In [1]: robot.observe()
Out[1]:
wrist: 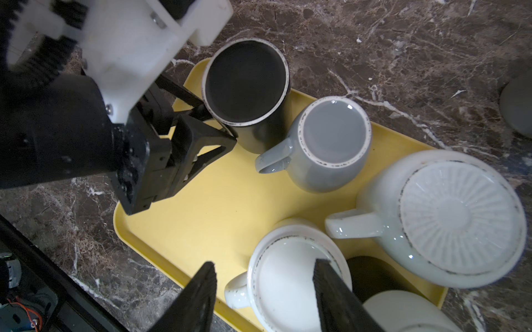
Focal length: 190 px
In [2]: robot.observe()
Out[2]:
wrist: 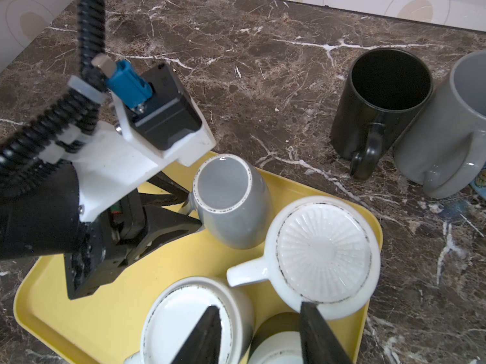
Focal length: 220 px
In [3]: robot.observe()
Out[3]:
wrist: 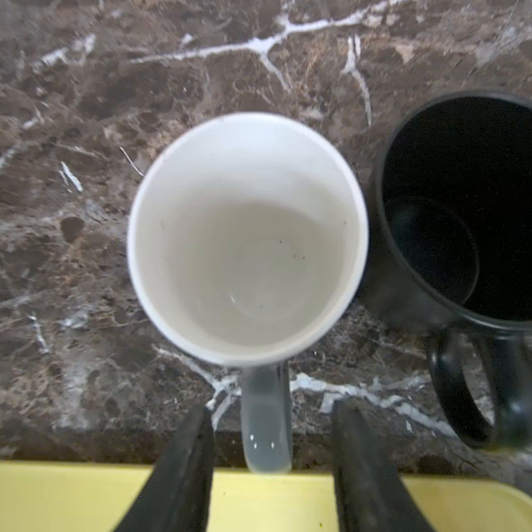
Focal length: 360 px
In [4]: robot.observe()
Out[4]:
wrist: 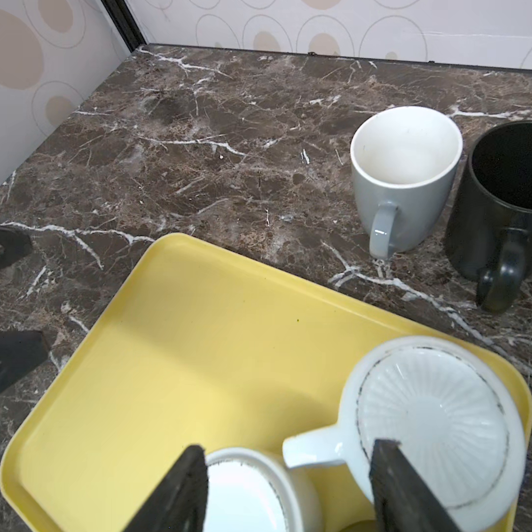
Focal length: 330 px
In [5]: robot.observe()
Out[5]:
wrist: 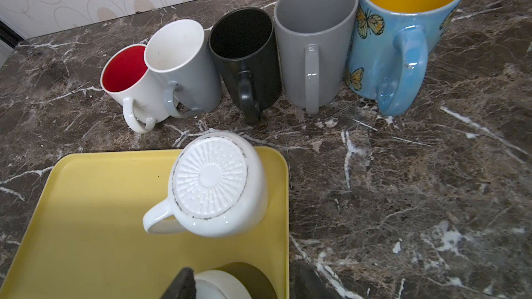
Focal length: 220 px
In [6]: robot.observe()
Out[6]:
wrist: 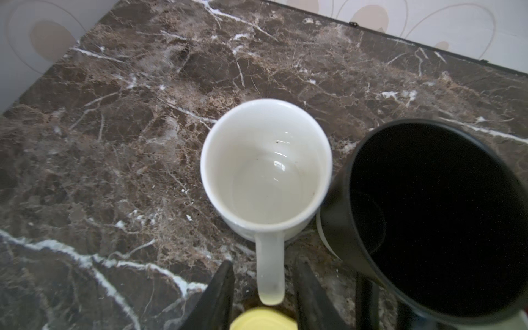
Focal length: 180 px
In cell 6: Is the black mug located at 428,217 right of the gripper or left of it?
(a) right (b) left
(a) right
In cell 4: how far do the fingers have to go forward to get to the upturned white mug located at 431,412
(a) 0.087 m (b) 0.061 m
(b) 0.061 m
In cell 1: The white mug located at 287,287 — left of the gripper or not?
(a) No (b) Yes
(a) No
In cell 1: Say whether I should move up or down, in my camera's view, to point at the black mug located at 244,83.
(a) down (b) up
(b) up
